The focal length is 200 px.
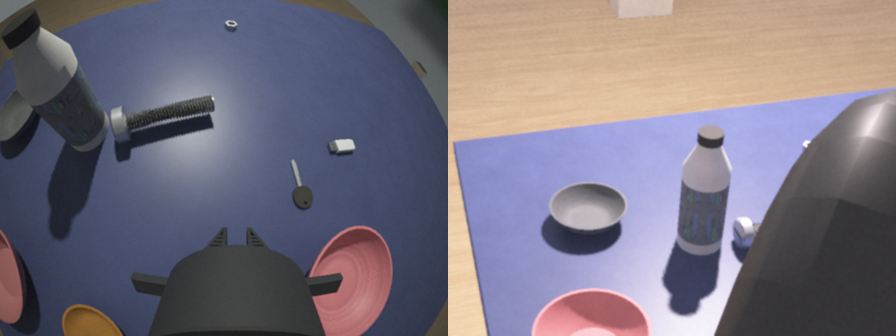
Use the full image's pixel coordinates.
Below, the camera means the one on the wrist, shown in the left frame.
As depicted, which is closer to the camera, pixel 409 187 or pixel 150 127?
pixel 150 127

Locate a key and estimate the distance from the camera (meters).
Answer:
(300, 191), 0.215 meters

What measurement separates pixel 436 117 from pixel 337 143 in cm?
59.5

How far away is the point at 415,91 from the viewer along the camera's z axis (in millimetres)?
395

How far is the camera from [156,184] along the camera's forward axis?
19.7 cm

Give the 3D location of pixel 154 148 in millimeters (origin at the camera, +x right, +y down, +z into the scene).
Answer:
(-75, -22, 209)

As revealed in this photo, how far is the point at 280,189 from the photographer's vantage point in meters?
0.22

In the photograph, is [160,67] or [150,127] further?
[160,67]

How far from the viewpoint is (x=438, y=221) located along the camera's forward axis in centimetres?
24.8

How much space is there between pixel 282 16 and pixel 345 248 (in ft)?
1.54

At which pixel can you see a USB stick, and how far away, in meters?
(341, 146), 0.240 meters

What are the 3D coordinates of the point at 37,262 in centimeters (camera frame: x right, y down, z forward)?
(-22.1, 10.5, 14.3)

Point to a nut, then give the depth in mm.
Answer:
(231,25), 288 mm

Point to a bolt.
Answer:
(148, 116)

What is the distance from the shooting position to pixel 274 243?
0.640 ft

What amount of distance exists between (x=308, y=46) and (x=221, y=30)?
0.17 metres

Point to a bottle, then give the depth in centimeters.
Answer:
[54,82], 10.3 centimeters

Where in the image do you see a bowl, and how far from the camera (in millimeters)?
(358, 285), 184 millimeters

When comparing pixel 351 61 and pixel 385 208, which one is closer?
pixel 385 208

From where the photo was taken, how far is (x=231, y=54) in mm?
274

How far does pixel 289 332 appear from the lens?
4.4cm

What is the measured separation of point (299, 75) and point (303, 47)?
9.1cm

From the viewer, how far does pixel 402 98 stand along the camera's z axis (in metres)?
0.35
